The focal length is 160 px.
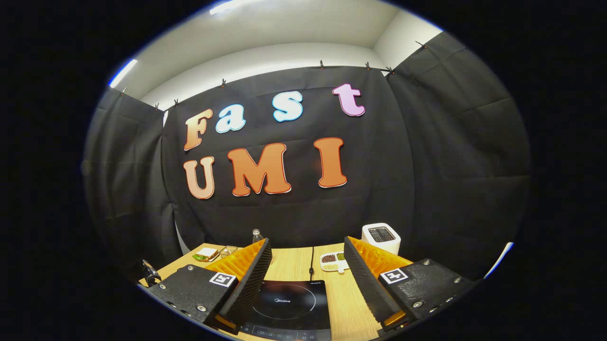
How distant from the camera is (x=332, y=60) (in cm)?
90.4

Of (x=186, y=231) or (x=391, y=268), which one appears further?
(x=186, y=231)

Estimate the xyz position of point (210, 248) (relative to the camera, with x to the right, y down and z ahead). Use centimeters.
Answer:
(-53.9, 48.9, 65.2)

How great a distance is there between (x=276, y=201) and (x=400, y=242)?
660 mm

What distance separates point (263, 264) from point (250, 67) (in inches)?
56.06

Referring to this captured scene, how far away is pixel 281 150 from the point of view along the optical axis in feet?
2.754

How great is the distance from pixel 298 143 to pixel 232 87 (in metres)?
0.723

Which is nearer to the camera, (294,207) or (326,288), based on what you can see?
(326,288)

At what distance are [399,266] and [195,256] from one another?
93.2 cm

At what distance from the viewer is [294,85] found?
850 millimetres

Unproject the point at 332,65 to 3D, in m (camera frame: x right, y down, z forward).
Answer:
(0.222, -0.974, 0.898)

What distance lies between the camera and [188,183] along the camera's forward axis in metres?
0.812

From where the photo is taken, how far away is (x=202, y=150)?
82.4cm

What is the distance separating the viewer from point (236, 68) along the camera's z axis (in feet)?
3.000

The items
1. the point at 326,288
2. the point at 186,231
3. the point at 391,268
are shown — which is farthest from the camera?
the point at 186,231

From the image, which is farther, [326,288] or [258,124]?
[258,124]

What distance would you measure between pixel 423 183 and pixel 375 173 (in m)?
0.345

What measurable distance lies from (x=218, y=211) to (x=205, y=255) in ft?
1.101

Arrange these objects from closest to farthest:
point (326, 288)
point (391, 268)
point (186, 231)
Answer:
1. point (391, 268)
2. point (326, 288)
3. point (186, 231)

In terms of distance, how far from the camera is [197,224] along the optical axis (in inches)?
31.18

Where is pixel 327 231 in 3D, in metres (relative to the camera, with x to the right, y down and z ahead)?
(0.137, 0.381, 0.825)

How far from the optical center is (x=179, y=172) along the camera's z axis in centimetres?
81.0

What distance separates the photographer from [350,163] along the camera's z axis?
32.49 inches
